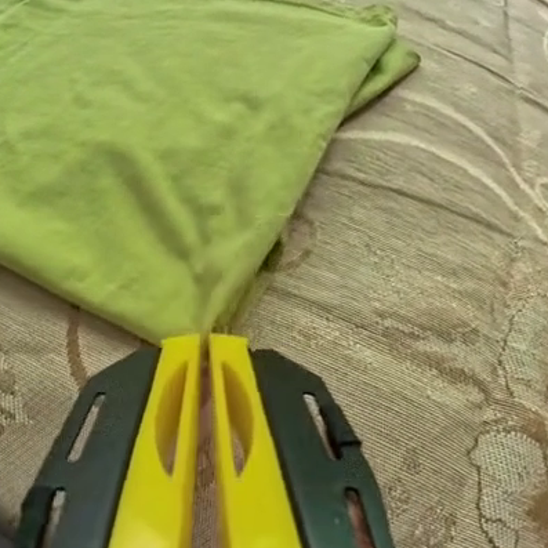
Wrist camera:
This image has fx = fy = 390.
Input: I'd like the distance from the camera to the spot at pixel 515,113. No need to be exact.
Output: Roughly 335 millimeters.
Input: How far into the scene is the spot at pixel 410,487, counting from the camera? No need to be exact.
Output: Roughly 173 millimeters.
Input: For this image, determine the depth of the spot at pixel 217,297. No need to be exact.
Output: Roughly 201 millimeters.
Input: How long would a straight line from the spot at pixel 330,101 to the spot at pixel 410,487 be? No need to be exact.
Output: Roughly 251 millimeters.
